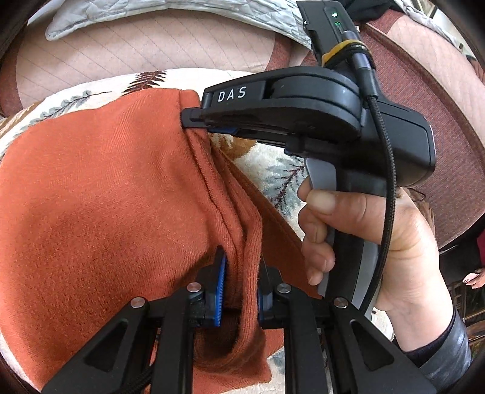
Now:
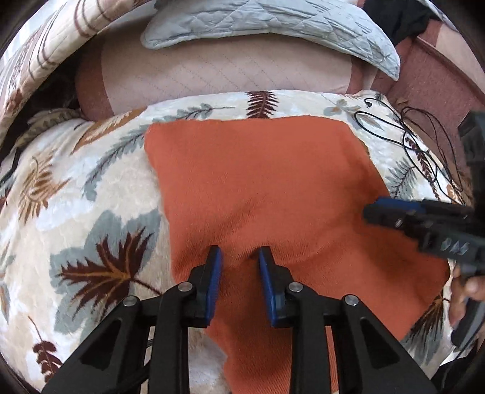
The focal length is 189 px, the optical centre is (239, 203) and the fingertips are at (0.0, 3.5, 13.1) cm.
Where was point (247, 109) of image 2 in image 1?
[122, 92]
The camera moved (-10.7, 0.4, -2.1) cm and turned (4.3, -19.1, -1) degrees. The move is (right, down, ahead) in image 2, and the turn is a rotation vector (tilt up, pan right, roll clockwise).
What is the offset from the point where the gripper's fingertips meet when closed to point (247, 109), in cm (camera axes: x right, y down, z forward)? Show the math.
Match in image 1: (122, 92)
Lens distortion: too large to triangulate
Depth by eye ~ 28.2 cm
Right of the camera ~ 1.3 cm
Down from the camera ~ -15.4 cm
Offset = (right, down, depth) - fingertips = (1.3, -15.4, 28.2) - (0.0, 3.5, 13.1) = (1.3, -18.9, 15.1) cm
Is that point where the fingertips would close? no
